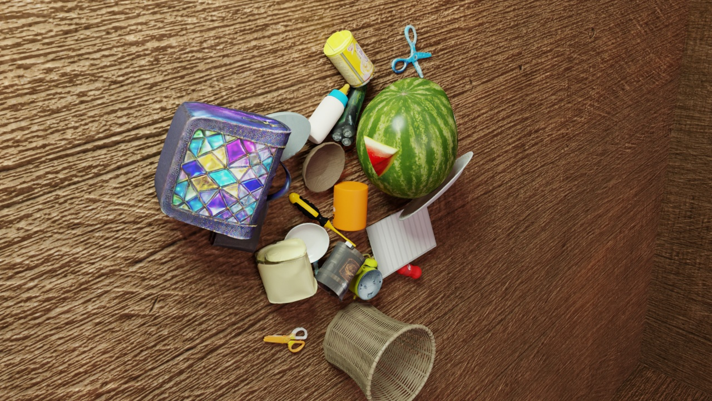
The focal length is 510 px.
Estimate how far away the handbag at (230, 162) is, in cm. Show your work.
Opposite edges: (236, 110), (197, 226)
Real span across the line of sight ≈ 21.4 cm
Span in pixels = √((236 - 197)² + (226 - 110)²) = 122 px
Distance = focal length × real span / span in pixels = 510 × 21.4 / 122 = 89.5 cm
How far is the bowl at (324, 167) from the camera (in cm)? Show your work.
Opposite edges: (324, 142), (324, 191)
Real span across the line of sight ≈ 10.5 cm
Span in pixels = 191 - 142 = 49 px
Distance = focal length × real span / span in pixels = 510 × 10.5 / 49 = 109.3 cm
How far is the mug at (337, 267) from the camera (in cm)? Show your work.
Opposite edges: (354, 247), (326, 290)
Real span across the line of sight ≈ 12.1 cm
Span in pixels = √((354 - 326)² + (290 - 247)²) = 51 px
Distance = focal length × real span / span in pixels = 510 × 12.1 / 51 = 121.0 cm
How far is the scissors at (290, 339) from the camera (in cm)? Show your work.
Opposite edges: (263, 341), (306, 329)
Real span across the line of sight ≈ 10.3 cm
Span in pixels = √((306 - 263)² + (341 - 329)²) = 45 px
Distance = focal length × real span / span in pixels = 510 × 10.3 / 45 = 116.7 cm
